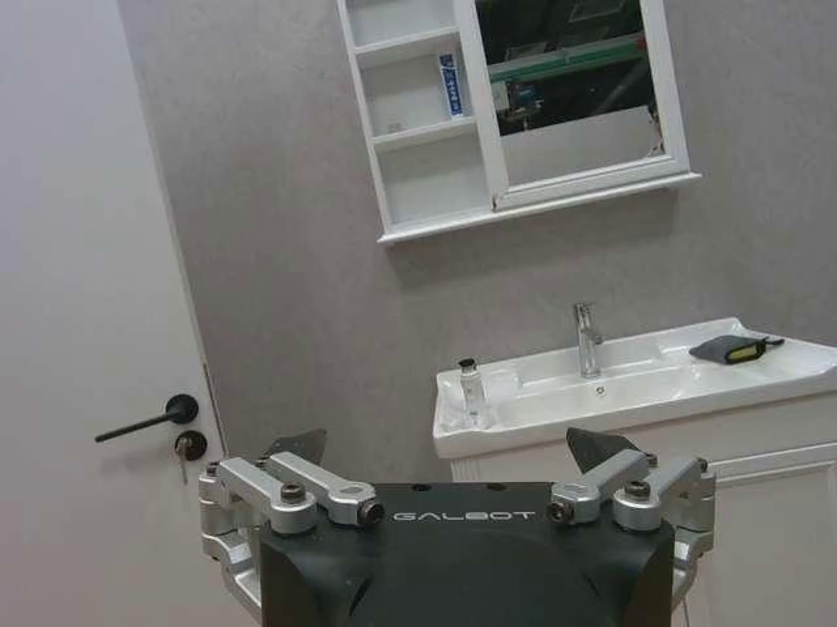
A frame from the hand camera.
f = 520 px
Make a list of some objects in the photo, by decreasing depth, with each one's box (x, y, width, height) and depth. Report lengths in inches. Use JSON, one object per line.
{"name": "chrome faucet", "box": [573, 303, 30, 76], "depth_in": 50.5}
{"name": "white sink", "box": [433, 319, 404, 139], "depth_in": 48.0}
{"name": "black pouch", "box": [689, 336, 96, 28], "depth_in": 45.9}
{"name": "clear plastic bottle", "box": [459, 358, 28, 69], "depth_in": 40.9}
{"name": "white vanity cabinet", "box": [688, 443, 149, 184], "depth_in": 37.1}
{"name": "key", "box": [175, 436, 16, 50], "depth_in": 35.3}
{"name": "white door", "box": [0, 0, 251, 627], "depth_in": 35.2}
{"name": "black door handle", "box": [95, 394, 104, 49], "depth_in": 35.1}

